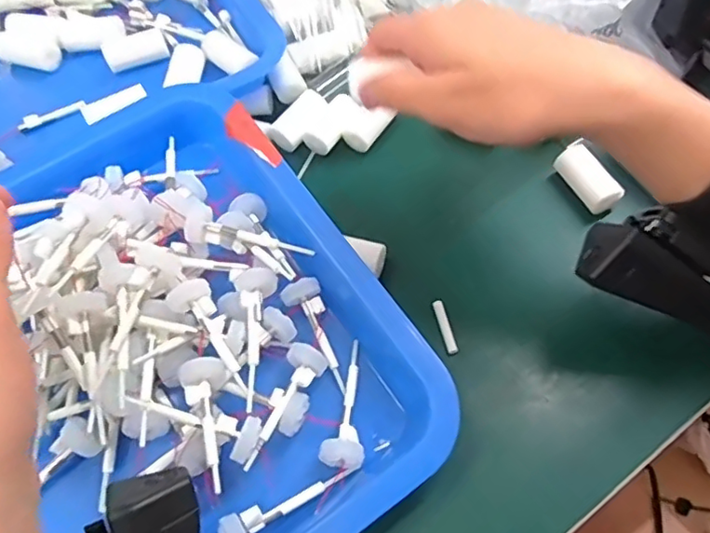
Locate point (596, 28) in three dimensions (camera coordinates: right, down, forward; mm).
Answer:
(133, -131, 313)

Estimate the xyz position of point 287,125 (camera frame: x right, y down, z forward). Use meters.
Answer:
(-0.044, -0.092, 0.379)

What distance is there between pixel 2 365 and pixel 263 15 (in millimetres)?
294

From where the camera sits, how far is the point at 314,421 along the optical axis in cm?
28.5

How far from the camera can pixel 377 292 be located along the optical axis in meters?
0.291

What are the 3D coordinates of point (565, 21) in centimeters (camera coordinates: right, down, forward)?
(11.8, -13.7, 31.8)

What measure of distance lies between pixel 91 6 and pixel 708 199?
1.410 ft

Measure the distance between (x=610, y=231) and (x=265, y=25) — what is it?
26.5cm

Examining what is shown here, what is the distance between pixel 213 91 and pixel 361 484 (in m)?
0.235

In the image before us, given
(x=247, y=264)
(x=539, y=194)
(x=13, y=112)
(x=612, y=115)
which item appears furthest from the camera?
(x=13, y=112)

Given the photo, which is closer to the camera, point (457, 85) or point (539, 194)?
point (457, 85)

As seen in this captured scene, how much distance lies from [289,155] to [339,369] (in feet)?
0.521

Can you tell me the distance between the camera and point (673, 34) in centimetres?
35.1

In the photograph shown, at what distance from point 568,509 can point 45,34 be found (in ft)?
1.486

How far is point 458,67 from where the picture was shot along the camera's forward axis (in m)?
0.237

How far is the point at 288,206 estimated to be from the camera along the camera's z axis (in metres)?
0.319

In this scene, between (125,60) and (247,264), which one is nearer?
(247,264)

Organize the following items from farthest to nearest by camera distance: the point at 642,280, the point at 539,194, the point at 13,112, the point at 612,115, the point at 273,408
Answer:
the point at 13,112, the point at 539,194, the point at 273,408, the point at 642,280, the point at 612,115

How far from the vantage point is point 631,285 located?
257 mm

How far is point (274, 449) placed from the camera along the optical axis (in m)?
0.280

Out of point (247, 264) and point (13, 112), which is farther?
point (13, 112)

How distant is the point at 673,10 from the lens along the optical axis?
0.345 m

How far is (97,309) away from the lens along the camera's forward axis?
10.93 inches
